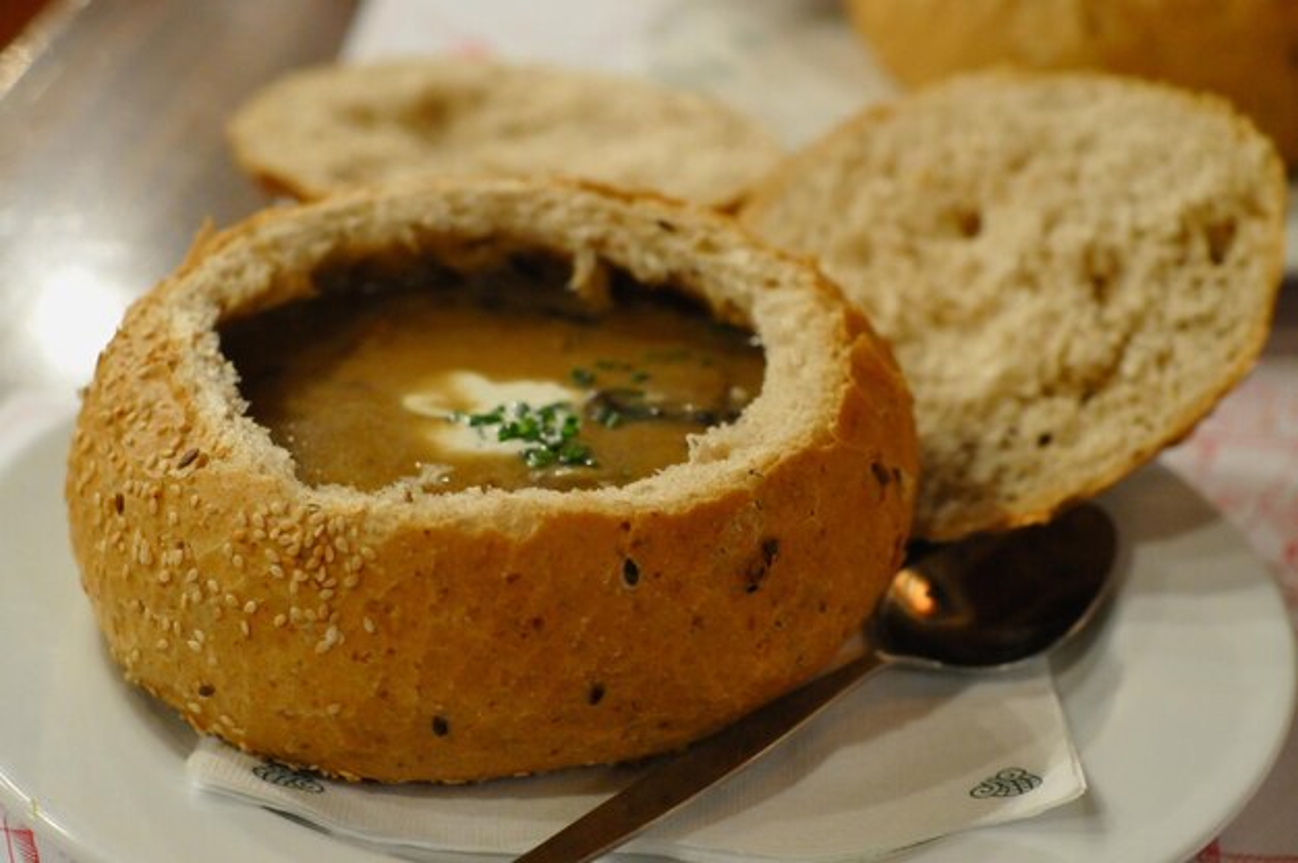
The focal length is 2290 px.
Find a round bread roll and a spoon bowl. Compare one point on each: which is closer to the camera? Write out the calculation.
Round bread roll: at (484, 561), depth ~ 38.0 cm
Spoon bowl: at (998, 594), depth ~ 45.4 cm
Depths: 38.0 < 45.4
Closer to the camera: round bread roll
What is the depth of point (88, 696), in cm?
40.6
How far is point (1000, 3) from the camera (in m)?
0.643
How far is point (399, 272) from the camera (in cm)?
46.1
